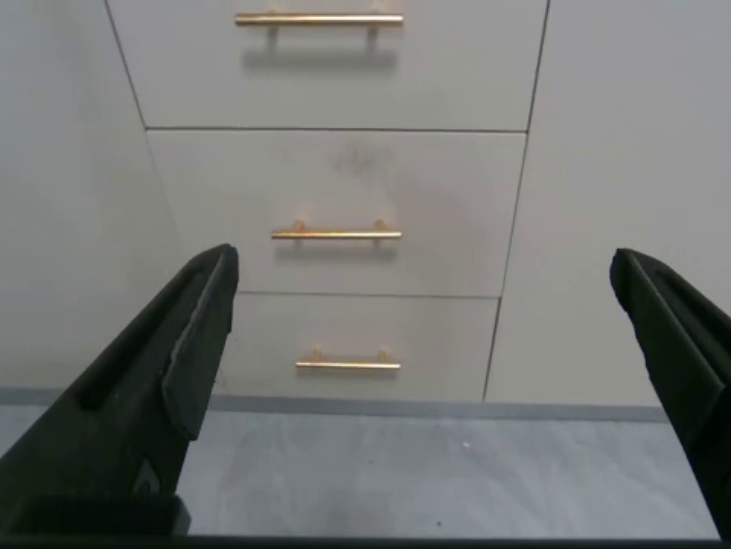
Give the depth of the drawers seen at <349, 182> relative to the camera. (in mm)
563 mm

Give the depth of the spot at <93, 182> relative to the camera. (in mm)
601 mm

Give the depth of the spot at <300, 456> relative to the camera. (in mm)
853 mm

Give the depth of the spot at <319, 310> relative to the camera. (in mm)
687 mm

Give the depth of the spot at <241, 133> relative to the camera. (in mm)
542 mm

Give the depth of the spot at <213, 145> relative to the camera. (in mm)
554 mm

